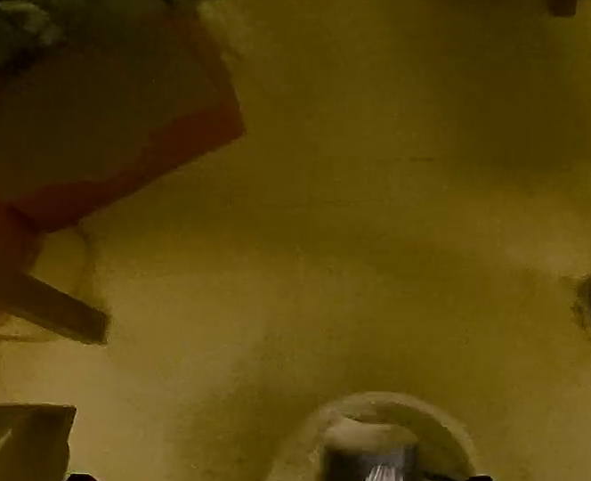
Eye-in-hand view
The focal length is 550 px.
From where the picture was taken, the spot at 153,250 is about 28.8 inches away.
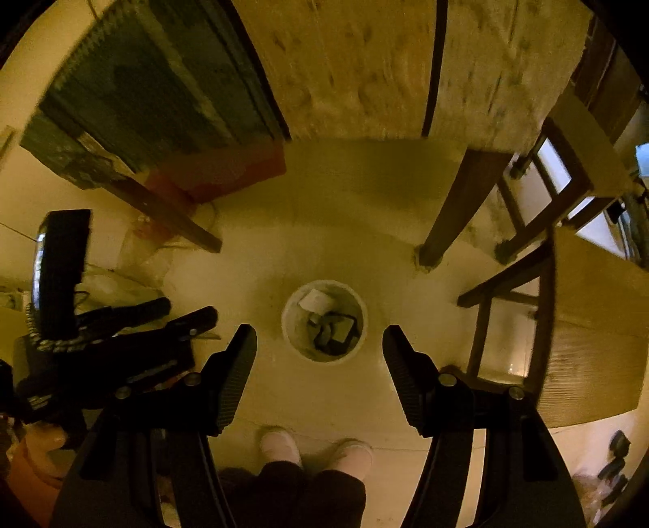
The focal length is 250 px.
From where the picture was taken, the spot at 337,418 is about 22.5 inches away.
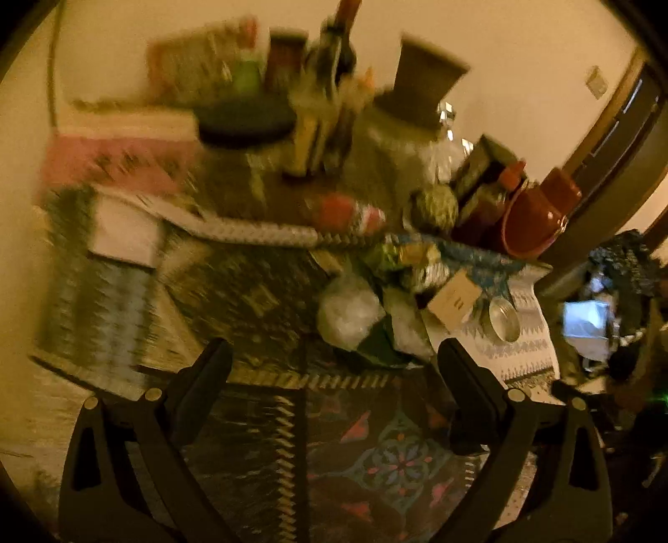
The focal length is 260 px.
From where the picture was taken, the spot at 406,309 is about 10.1 inches away.
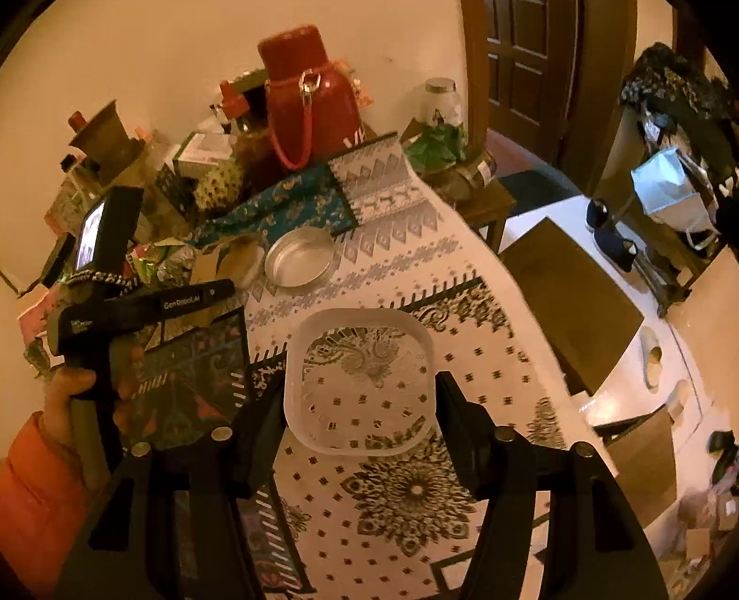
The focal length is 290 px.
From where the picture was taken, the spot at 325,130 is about 10.6 inches away.
